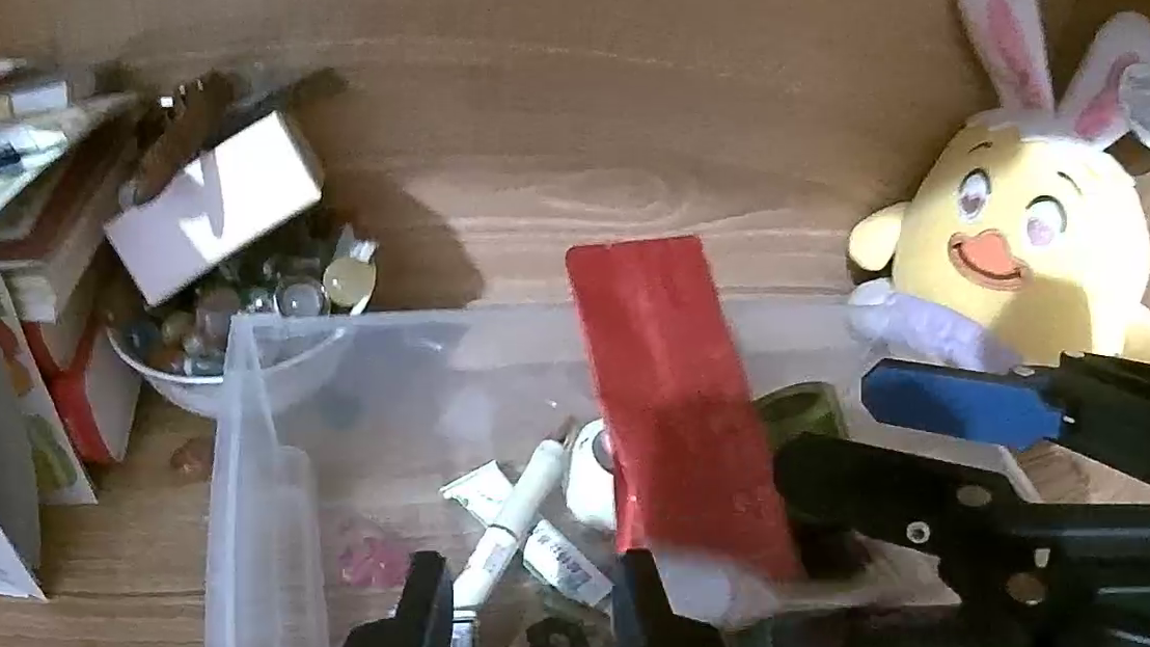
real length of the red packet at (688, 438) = 10.3 cm.
